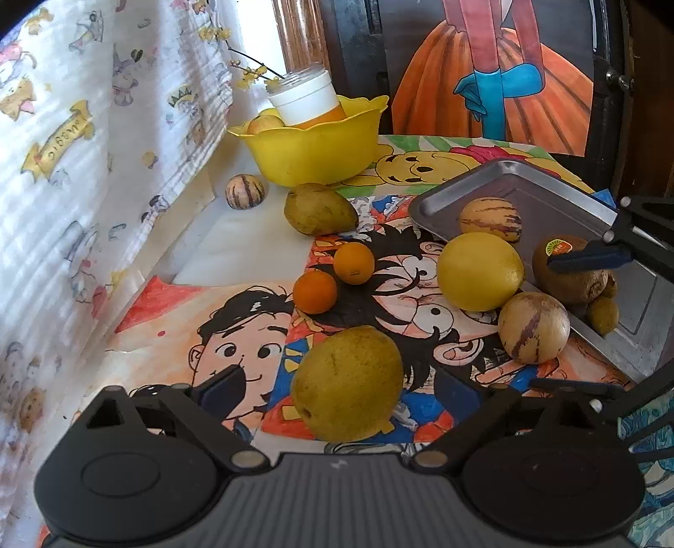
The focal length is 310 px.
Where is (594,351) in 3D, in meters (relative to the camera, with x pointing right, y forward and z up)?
(0.182, 0.165, -0.042)

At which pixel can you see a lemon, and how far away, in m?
(480, 272), 0.185 m

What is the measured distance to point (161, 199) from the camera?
246 mm

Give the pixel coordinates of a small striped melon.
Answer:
[245, 191]

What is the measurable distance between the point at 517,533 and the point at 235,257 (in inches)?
12.51

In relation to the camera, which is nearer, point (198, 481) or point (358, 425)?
point (198, 481)

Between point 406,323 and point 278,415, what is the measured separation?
0.351ft

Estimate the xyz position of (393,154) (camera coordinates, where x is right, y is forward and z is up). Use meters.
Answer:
(0.087, 0.464, 0.223)

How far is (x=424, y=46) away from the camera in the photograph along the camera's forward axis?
0.54 meters

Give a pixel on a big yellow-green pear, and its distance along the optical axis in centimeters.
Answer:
(347,381), 13.1 centimeters

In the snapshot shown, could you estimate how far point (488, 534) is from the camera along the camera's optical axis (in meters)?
0.03

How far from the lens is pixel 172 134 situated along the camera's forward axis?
248mm

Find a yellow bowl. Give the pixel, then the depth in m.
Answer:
(312,151), 0.335 m

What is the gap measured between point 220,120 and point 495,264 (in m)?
0.36

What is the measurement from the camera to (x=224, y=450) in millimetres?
61

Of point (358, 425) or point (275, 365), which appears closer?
point (358, 425)

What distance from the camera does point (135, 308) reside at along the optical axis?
9.58 inches

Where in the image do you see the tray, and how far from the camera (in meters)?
[526,185], 0.317 meters

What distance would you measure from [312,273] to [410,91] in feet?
2.10

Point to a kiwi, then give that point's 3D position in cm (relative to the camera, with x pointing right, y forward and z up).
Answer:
(565, 278), at (15.6, 17.5, 1.0)

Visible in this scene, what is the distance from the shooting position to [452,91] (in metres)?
0.61

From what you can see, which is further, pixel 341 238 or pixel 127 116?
pixel 341 238

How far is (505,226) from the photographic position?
21.7 centimetres
